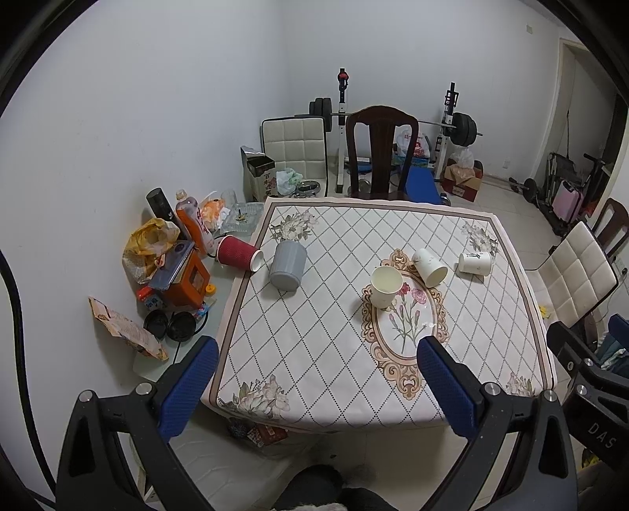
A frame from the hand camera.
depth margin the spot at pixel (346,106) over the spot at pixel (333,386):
58.5 in
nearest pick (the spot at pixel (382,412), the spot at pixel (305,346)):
the spot at pixel (382,412)
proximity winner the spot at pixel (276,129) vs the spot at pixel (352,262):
the spot at pixel (352,262)
